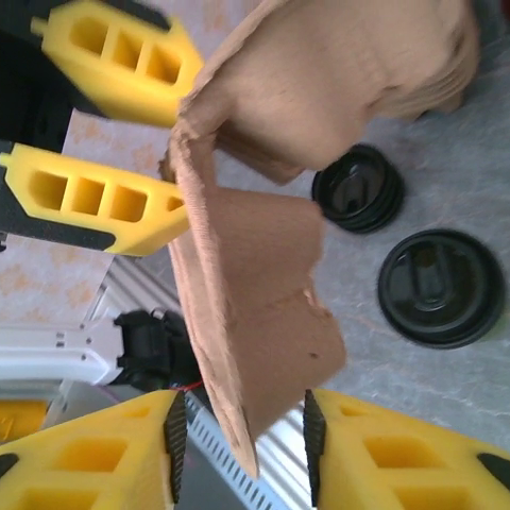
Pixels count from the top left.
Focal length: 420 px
- Left/right offset of the lid located at (x=441, y=281) with respect to the end effector? Use centimeters. Roughly is fine. Positive means right.
= 14
- Along the approach direction, how far must the gripper still advance to reach the lid located at (x=441, y=281)? Use centimeters. Roughly is fine.
= 19
